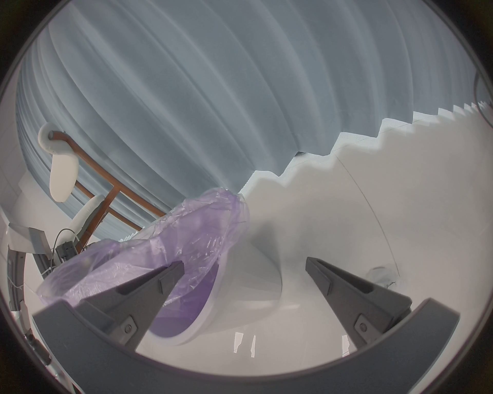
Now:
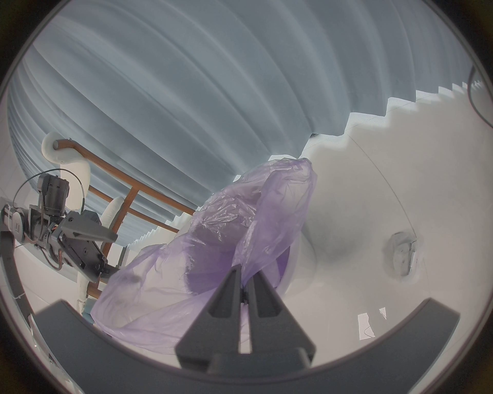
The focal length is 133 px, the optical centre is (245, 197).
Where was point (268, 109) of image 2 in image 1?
[249, 123]
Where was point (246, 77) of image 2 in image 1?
[228, 89]
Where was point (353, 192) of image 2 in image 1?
[332, 217]
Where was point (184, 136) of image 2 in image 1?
[169, 143]
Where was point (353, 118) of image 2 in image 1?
[343, 138]
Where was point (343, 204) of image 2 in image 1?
[320, 229]
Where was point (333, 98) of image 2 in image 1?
[319, 116]
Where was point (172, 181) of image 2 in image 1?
[155, 186]
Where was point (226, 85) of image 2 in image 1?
[212, 97]
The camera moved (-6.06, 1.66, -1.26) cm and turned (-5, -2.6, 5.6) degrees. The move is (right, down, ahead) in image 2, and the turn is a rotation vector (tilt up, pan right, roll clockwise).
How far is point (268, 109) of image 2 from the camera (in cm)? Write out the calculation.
In image 1: (249, 123)
Lens distortion: too large to triangulate
Estimated depth: about 33.4 cm
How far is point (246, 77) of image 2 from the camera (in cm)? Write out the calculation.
In image 1: (228, 89)
Lens distortion: too large to triangulate
Estimated depth: about 26.8 cm
